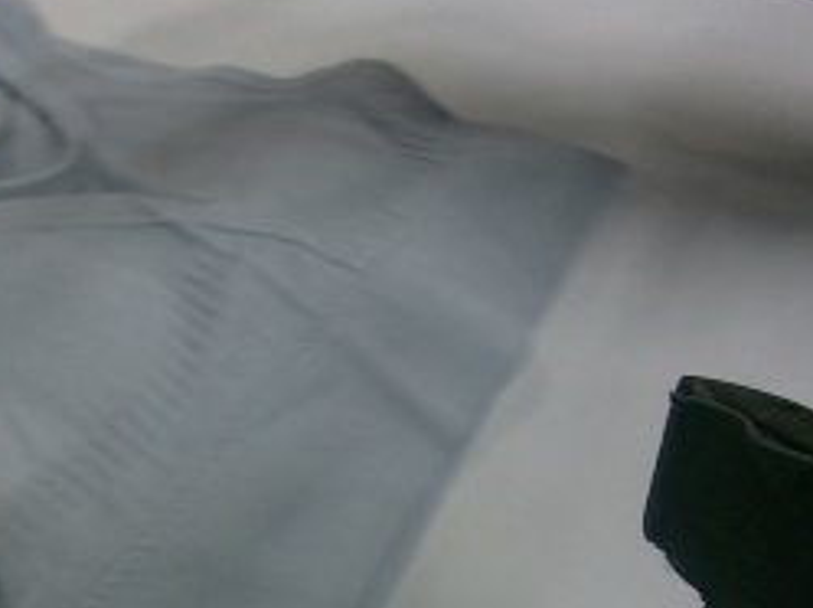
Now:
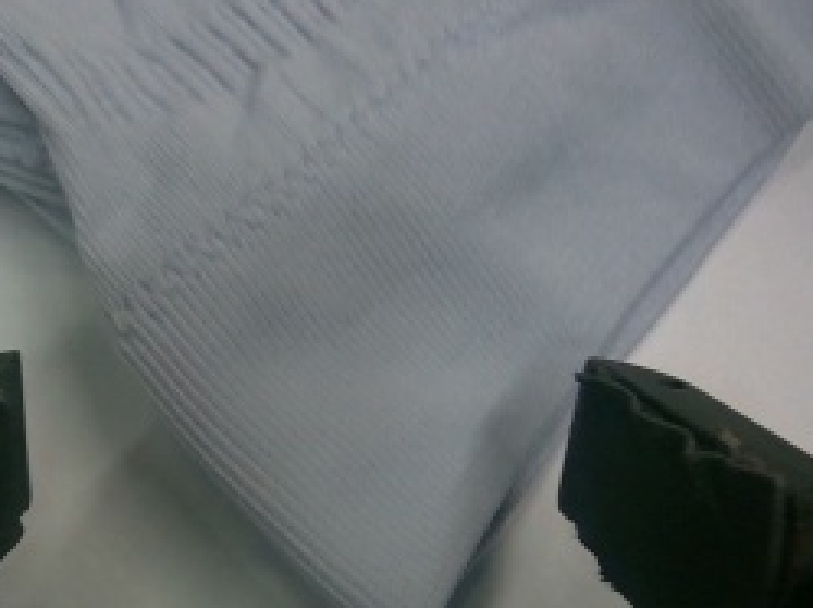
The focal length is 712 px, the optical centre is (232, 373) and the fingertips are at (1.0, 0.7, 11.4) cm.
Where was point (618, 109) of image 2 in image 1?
[338, 459]
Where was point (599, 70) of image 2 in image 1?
[326, 436]
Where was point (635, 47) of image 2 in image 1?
[343, 419]
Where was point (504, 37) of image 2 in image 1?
[260, 432]
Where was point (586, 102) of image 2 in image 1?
[316, 460]
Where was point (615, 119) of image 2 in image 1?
[337, 465]
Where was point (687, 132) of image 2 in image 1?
[388, 462]
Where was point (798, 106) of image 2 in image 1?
[454, 434]
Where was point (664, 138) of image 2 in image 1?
[373, 470]
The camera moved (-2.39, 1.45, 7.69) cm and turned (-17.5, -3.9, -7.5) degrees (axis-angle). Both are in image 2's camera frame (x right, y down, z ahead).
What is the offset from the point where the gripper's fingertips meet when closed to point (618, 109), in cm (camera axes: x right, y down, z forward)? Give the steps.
In image 1: (338, 459)
Lens distortion: small
Corrected for the turn = (338, 459) rotated by (17.5, 3.9, 7.5) degrees = (391, 257)
Disparity in x = 391 − 618 = -227 px
Pixels from centre = 391 − 232 = 159 px
Depth = (focal length × move right − pixels from centre × move ahead) / disparity = (712 × (-2.39) − 159 × 7.69) / (-227) = (-1701.68 − 1222.71) / (-227) = -2924.39 / (-227) = 12.9 cm
Right of the camera = (x − centre x) × depth / focal length = (618 − 232) × 12.9 / 712 = 7.0 cm
Down from the camera = (y − centre y) × depth / focal length = (109 − 373) × 12.9 / 712 = -4.8 cm
Offset = (right, down, depth) − fingertips = (7.0, -4.8, 12.9) − (1.0, 0.7, 11.4) = (6.0, -5.5, 1.5) cm
If I closed now, would that point be between the fingertips? no
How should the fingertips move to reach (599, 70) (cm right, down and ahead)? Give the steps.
In image 1: (326, 436)
Lens distortion: small
Corrected for the turn = (326, 436) rotated by (17.5, 3.9, 7.5) degrees = (383, 231)
Disparity in x = 383 − 599 = -216 px
Pixels from centre = 383 − 232 = 151 px
Depth = (focal length × move right − pixels from centre × move ahead) / disparity = (712 × (-2.39) − 151 × 7.69) / (-216) = (-1701.68 − 1161.19) / (-216) = -2862.87 / (-216) = 13.3 cm
Right of the camera = (x − centre x) × depth / focal length = (599 − 232) × 13.3 / 712 = 6.9 cm
Down from the camera = (y − centre y) × depth / focal length = (70 − 373) × 13.3 / 712 = -5.7 cm
Offset = (right, down, depth) − fingertips = (6.9, -5.7, 13.3) − (1.0, 0.7, 11.4) = (5.9, -6.4, 1.9) cm
If I closed now, would that point be between the fingertips? no
